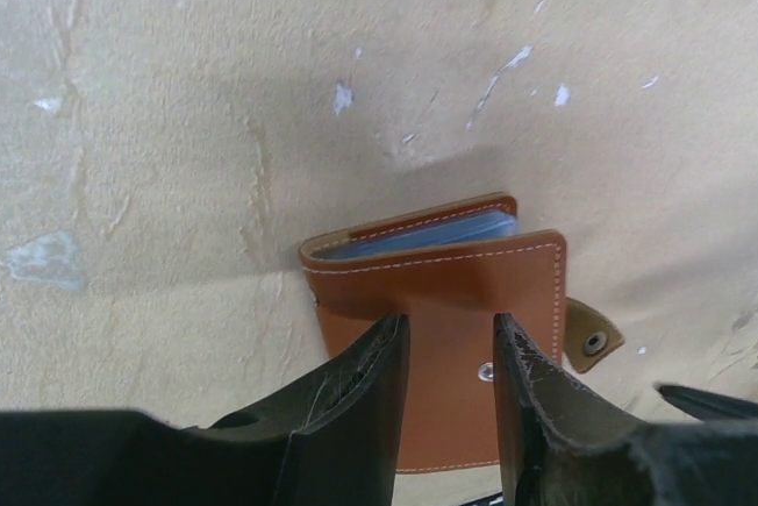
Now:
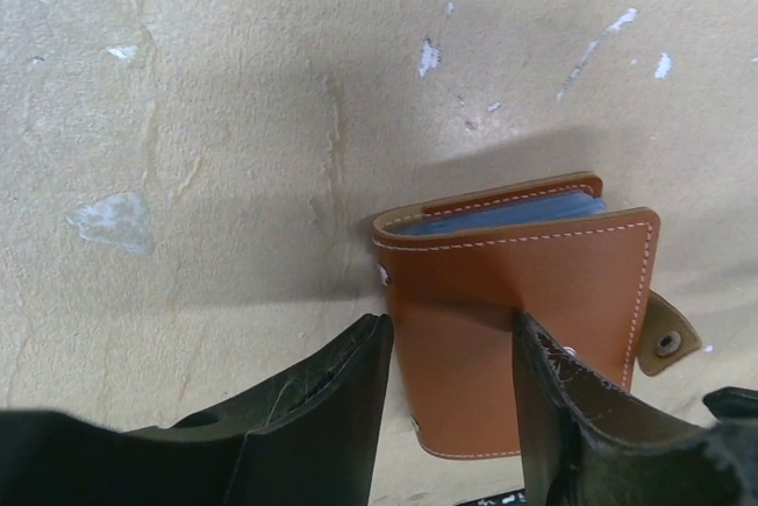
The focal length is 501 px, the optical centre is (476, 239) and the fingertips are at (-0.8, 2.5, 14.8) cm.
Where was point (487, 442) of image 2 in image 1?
[434, 455]
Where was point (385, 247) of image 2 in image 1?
[312, 271]
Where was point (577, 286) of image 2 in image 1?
[494, 296]
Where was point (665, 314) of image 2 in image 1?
[589, 317]
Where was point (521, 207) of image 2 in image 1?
[440, 228]
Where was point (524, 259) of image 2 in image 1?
[444, 278]
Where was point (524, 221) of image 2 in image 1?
[441, 243]
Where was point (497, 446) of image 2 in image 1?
[443, 458]
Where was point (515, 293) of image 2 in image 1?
[439, 308]
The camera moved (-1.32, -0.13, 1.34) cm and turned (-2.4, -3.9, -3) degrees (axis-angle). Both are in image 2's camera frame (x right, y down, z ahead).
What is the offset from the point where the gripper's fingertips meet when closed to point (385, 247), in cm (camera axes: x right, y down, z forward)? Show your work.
Same point in image 1: (312, 271)
Lens distortion: small
With the camera's turn undone = (312, 271) rotated by (2.4, 3.9, 3) degrees = (348, 242)
Disparity in x = 348 - 385 = -37 px
Pixels from centre = 348 - 476 = -128 px
Depth = (focal length · move right - pixels from centre · move ahead) / disparity = (501 · (-1.32) - (-128) · 1.34) / (-37) = (-661.32 - (-171.52)) / (-37) = -489.8 / (-37) = 13.2 cm
Right of the camera = (x - centre x) · depth / focal length = (385 - 476) · 13.2 / 501 = -2.4 cm
Down from the camera = (y - centre y) · depth / focal length = (247 - 239) · 13.2 / 501 = 0.2 cm
From the fingertips = (right, down, depth) - fingertips = (-2.4, 0.2, 13.2) - (-0.8, 2.5, 14.8) = (-1.6, -2.3, -1.6) cm
Would closing now pinch that exact spot? no
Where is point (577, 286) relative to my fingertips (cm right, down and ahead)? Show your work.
Same point in image 1: (494, 296)
Lens distortion: small
With the camera's turn undone = (494, 296) rotated by (2.4, 3.9, 3) degrees = (526, 277)
Disparity in x = 526 - 577 = -51 px
Pixels from centre = 526 - 476 = 50 px
Depth = (focal length · move right - pixels from centre · move ahead) / disparity = (501 · (-1.32) - 50 · 1.34) / (-51) = (-661.32 - 67) / (-51) = -728.32 / (-51) = 14.3 cm
Right of the camera = (x - centre x) · depth / focal length = (577 - 476) · 14.3 / 501 = 2.9 cm
Down from the camera = (y - centre y) · depth / focal length = (286 - 239) · 14.3 / 501 = 1.3 cm
From the fingertips = (right, down, depth) - fingertips = (2.9, 1.3, 14.3) - (-0.8, 2.5, 14.8) = (3.7, -1.2, -0.5) cm
Would closing now pinch that exact spot? maybe
